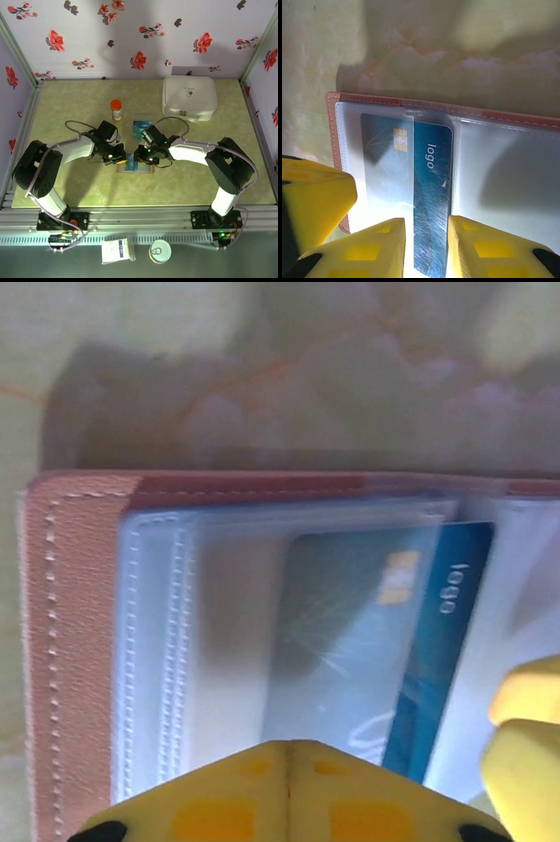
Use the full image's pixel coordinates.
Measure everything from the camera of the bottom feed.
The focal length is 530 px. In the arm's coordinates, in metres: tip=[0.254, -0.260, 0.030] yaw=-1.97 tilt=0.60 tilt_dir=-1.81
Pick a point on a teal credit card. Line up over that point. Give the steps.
Teal credit card: at (446, 617)
Going straight down, the gripper lands at: (260, 704)
Error right in the picture ≈ 0.049 m
Error up in the picture ≈ 0.005 m
Picture right, in the arm's axes = (cos(yaw), sin(yaw)) = (cos(-1.97), sin(-1.97)) = (-0.389, -0.921)
Picture up, in the arm's axes = (-sin(yaw), cos(yaw)) = (0.921, -0.389)
Move = error right × picture right + error up × picture up = 0.049 × (-0.389, -0.921) + 0.005 × (0.921, -0.389) = (-0.014, -0.047) m
Goal = tip + move = (0.254, -0.260) + (-0.014, -0.047) = (0.240, -0.307) m
Distance to move = √((-0.014)² + (-0.047)²) = 0.049 m
Lined up before moving (within 0.02 m)? 0.049 ≥ 0.02, so no
